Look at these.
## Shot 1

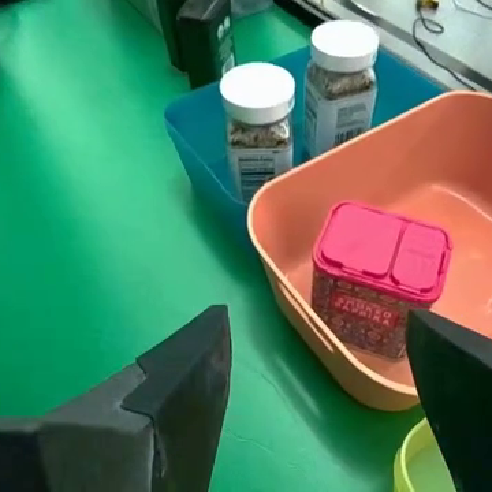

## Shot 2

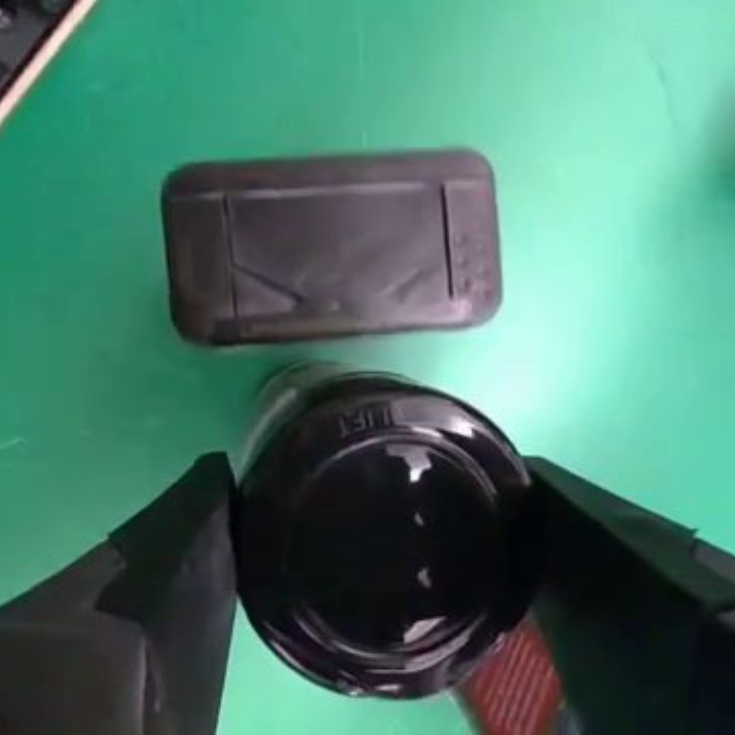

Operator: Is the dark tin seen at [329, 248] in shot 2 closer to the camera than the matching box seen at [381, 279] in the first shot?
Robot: Yes.
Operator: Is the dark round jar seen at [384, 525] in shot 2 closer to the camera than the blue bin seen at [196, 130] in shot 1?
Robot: Yes.
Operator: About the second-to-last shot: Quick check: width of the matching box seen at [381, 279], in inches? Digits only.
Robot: 2.4
